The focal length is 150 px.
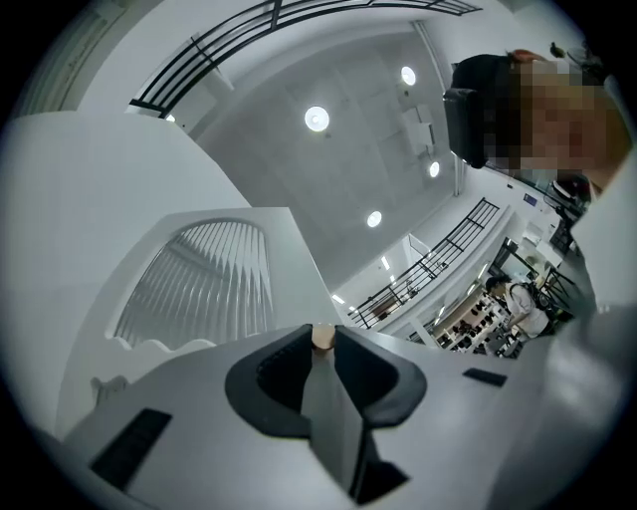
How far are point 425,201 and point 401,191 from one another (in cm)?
132.6

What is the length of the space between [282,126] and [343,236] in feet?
13.707

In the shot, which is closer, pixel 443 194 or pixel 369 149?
pixel 369 149

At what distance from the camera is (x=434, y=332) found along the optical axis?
5851mm

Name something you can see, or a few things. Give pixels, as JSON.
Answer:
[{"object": "cabinet door", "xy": [200, 290]}]

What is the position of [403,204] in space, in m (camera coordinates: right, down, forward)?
(3.402, -2.004, 5.562)

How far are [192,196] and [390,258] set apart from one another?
24.430 ft

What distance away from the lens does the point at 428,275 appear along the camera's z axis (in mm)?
4533

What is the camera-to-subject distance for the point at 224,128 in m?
2.725

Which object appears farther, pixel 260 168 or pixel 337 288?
pixel 337 288

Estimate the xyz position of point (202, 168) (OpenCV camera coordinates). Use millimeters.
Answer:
(-1108, -799, 1096)

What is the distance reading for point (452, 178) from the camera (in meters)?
4.846

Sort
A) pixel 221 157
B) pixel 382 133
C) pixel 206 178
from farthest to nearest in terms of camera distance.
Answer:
pixel 382 133, pixel 221 157, pixel 206 178

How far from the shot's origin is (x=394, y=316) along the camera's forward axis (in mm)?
3881

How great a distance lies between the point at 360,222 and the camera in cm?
556.0

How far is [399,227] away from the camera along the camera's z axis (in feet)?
19.154

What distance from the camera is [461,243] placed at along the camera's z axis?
3.953 meters

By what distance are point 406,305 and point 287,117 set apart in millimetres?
5996
